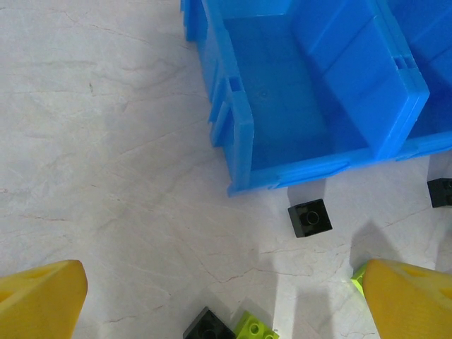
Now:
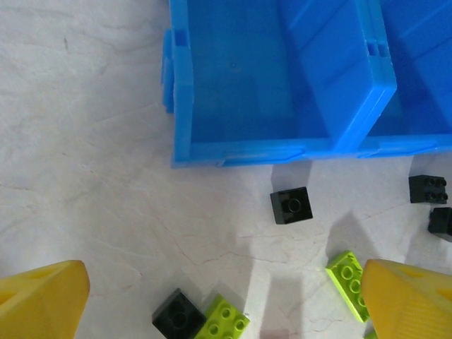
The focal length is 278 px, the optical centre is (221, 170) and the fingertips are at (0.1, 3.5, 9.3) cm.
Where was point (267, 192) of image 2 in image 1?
[284, 207]
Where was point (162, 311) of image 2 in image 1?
[192, 330]
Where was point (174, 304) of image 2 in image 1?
[203, 322]
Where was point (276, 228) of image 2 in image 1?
[297, 241]
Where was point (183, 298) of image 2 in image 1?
[212, 315]
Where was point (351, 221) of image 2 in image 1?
[372, 230]
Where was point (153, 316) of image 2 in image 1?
[184, 335]
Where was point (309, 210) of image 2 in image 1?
[328, 222]
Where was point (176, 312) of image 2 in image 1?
[205, 330]
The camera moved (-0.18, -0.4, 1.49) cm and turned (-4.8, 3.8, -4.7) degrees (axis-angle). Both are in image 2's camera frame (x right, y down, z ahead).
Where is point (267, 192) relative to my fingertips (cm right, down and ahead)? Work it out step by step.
In image 1: (284, 207)
Lens distortion: small
With the camera's turn undone = (284, 207) rotated by (4.8, -3.8, 4.7) degrees = (262, 187)
Shift in x = 262 - 267 = -5 px, too small to triangulate
Depth by eye ≈ 28.5 cm
Right of the camera = (x - centre x) * depth / focal length = (267 - 221) * 28.5 / 278 = 4.7 cm
Down from the camera = (y - centre y) * depth / focal length = (192 - 170) * 28.5 / 278 = 2.3 cm
Offset = (right, down, depth) - fingertips = (4.7, 2.3, 28.5) - (0.1, 3.5, 9.3) = (4.6, -1.2, 19.2) cm
Between the fingers? no
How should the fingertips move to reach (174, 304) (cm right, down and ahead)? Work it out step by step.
In image 1: (203, 322)
Lens distortion: small
With the camera's turn undone = (203, 322) rotated by (4.8, -3.8, 4.7) degrees = (174, 291)
Shift in y = 291 - 304 = -13 px
Pixels from centre = 291 - 170 = 121 px
Depth = (focal length * move down - pixels from centre * move ahead) / shift = (278 * (-0.4) - 121 * 1.49) / (-13) = (-111.2 - 180.29) / (-13) = -291.49 / (-13) = 22.4 cm
Right of the camera ≈ -3.9 cm
Down from the camera ≈ 10.9 cm
Offset = (right, down, depth) - fingertips = (-3.9, 10.9, 22.4) - (0.1, 3.5, 9.3) = (-4.0, 7.4, 13.1) cm
Between the fingers? no
